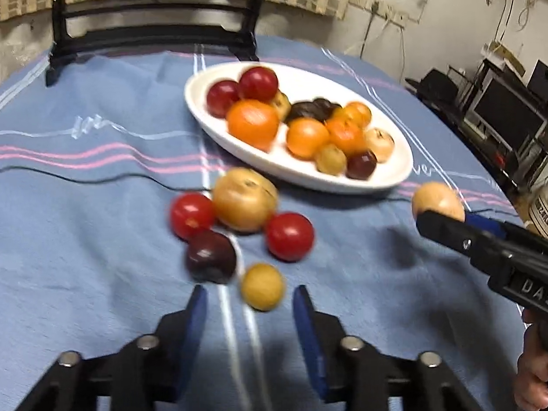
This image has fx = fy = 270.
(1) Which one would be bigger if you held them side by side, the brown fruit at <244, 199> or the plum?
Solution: the brown fruit
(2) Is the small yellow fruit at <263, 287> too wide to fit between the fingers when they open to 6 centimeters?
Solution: no
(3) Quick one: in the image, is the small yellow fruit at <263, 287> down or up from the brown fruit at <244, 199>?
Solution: down
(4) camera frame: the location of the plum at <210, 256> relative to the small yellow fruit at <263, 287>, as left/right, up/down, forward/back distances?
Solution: 2.8 centimeters left / 1.6 centimeters up / 0.3 centimeters forward
